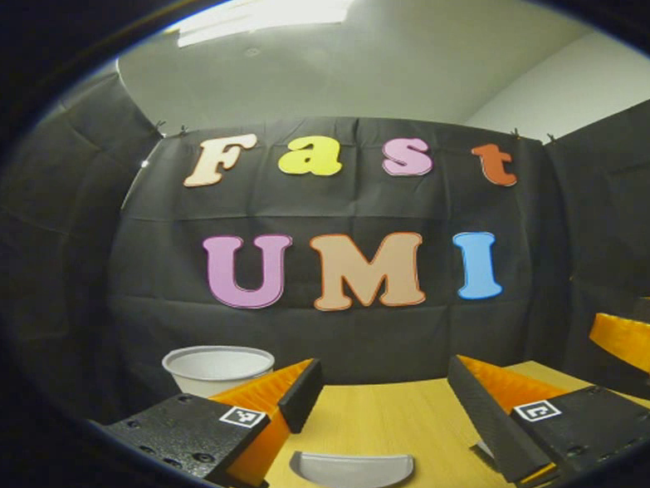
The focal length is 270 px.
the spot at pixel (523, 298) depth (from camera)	22 in
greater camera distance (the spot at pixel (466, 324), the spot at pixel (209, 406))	the spot at pixel (466, 324)
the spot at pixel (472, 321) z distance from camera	22 in
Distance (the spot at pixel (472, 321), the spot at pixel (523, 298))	7 in
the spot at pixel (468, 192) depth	24 in
